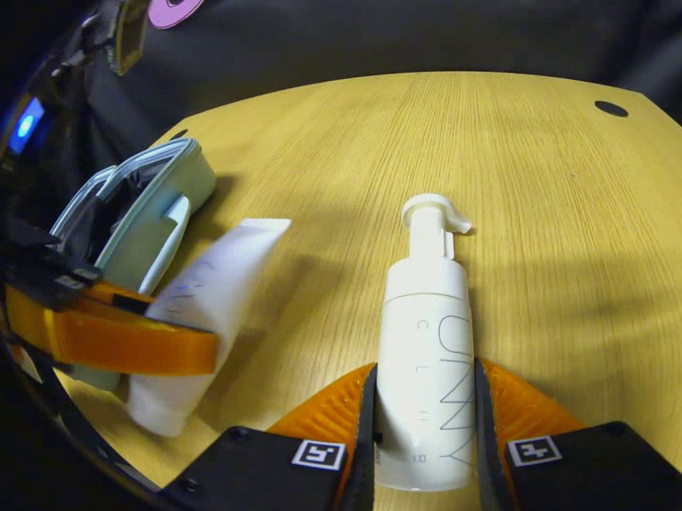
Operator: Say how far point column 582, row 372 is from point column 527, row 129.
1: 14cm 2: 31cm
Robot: 2
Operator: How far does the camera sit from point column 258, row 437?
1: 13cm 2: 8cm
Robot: 2
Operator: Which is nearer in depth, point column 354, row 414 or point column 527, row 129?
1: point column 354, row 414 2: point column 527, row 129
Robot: 1
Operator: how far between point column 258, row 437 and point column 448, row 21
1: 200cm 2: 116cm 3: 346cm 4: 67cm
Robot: 4
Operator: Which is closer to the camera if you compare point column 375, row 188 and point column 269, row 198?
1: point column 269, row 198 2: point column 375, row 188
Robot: 2
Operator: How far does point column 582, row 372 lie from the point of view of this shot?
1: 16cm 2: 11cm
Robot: 2
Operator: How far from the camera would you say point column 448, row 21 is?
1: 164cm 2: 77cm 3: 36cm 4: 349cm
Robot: 3
